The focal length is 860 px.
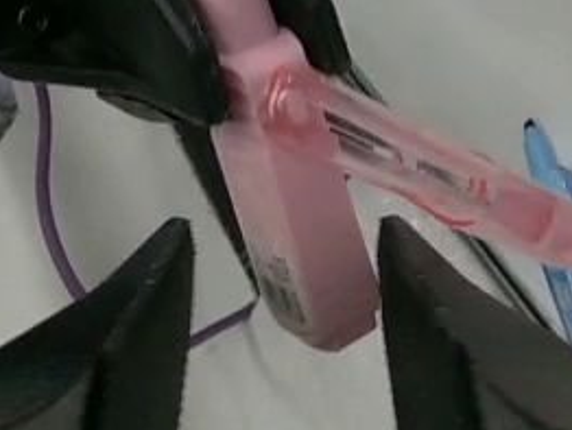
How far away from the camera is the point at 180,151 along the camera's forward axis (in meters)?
0.609

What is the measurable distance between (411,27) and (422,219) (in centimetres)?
11.6

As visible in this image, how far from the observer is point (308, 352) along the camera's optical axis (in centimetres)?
48.2

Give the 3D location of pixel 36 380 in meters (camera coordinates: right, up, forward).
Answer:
(-0.022, -0.015, 0.079)

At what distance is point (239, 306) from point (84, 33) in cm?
40.1

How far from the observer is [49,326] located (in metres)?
0.097

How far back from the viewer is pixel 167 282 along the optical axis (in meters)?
0.114

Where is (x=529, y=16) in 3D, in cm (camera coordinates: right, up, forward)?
(12.4, 10.1, 42.7)

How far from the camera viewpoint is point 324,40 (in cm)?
11.8

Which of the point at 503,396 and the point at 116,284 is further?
the point at 116,284

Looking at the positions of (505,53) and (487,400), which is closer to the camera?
(487,400)

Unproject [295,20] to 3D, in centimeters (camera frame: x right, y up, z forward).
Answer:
(0.1, 2.7, 11.9)

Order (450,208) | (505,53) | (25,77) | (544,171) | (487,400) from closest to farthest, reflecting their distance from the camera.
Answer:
(487,400) < (450,208) < (25,77) < (544,171) < (505,53)

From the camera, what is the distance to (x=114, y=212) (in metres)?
0.647

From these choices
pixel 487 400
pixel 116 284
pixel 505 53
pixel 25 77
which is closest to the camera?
pixel 487 400

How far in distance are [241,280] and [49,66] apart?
0.388 m

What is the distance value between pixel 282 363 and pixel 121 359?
414 mm

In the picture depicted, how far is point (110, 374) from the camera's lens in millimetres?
83

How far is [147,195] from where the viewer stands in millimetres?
622

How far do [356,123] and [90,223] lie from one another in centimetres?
57.1

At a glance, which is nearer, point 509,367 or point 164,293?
point 509,367

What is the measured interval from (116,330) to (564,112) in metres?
0.348

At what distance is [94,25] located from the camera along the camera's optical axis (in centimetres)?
13.6
